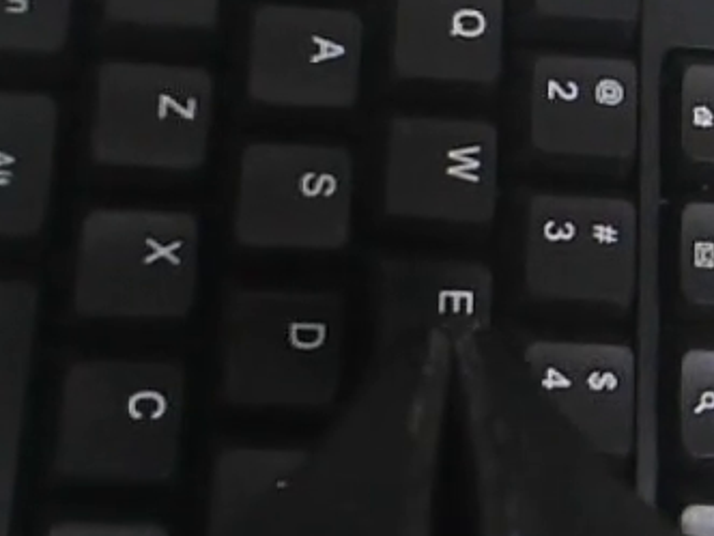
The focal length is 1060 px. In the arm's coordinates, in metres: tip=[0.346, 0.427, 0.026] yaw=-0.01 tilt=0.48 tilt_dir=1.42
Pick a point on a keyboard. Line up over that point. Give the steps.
Keyboard: at (246, 57)
Spot straight below the gripper: (438, 442)
Error right in the image ≈ -0.026 m
Error up in the image ≈ 0.050 m
Image right, in the arm's axes = (cos(yaw), sin(yaw)) = (cos(-0.01), sin(-0.01)) = (1.000, -0.010)
Image up, in the arm's axes = (-sin(yaw), cos(yaw)) = (0.010, 1.000)
Move = error right × image right + error up × image up = -0.026 × (1.000, -0.010) + 0.050 × (0.010, 1.000) = (-0.025, 0.050) m
New position = tip + move = (0.346, 0.427) + (-0.025, 0.050) = (0.321, 0.477) m
Distance to move = √((-0.025)² + 0.050²) = 0.056 m
Already lined up (within 0.02 m)? 0.056 ≥ 0.02, so no
